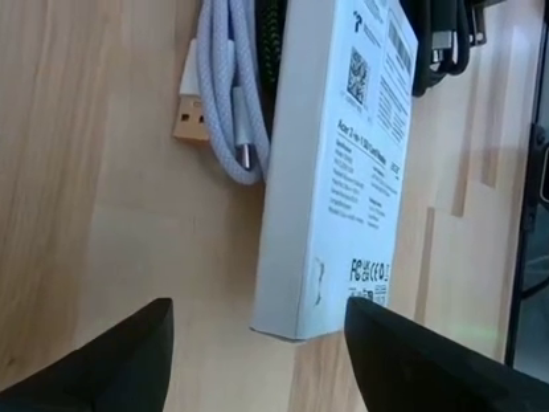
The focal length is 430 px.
end-effector offset to the white box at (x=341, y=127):
Right 22 millimeters, up 45 millimeters, forward 25 millimeters.
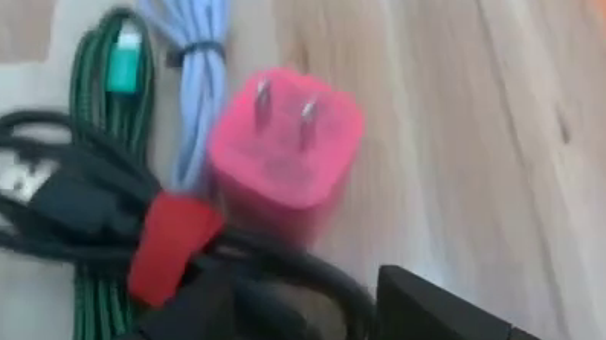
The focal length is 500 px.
end-effector offset to the pink plug:
Left 4 millimeters, up 26 millimeters, forward 29 millimeters.
